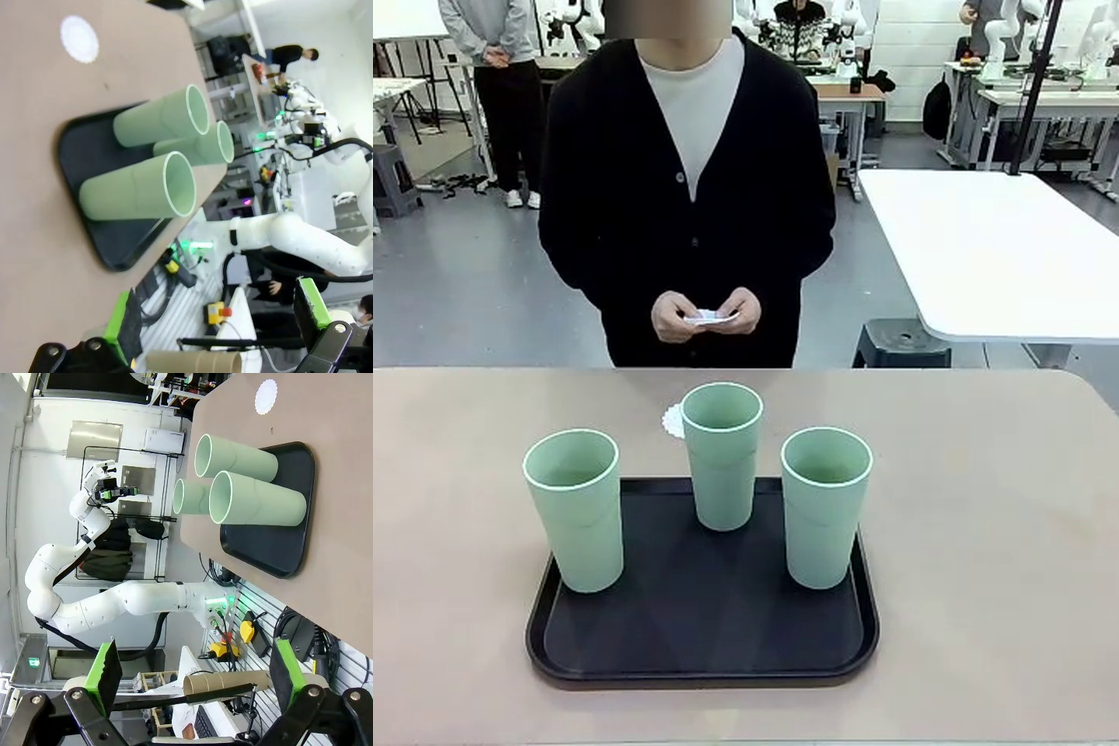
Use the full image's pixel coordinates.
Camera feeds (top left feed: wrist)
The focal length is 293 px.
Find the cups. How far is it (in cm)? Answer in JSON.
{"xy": [139, 192], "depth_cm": 36.0}
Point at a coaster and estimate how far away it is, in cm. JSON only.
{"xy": [79, 39], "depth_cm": 45.2}
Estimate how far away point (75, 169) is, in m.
0.42
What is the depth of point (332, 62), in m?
4.37
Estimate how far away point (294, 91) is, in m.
2.24
